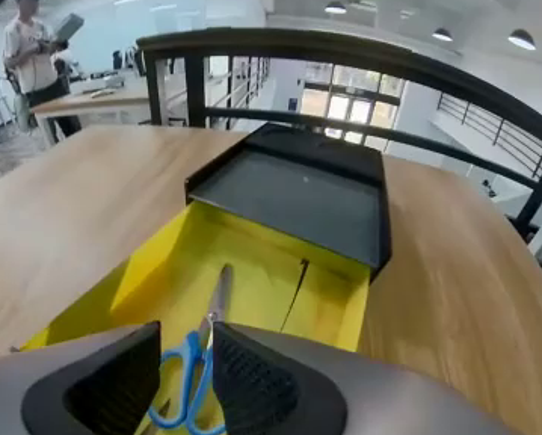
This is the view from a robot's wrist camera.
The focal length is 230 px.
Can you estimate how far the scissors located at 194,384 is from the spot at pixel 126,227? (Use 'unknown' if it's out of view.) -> about 215 mm
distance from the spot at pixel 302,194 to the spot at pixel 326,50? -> about 469 mm
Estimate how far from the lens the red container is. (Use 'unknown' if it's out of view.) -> unknown
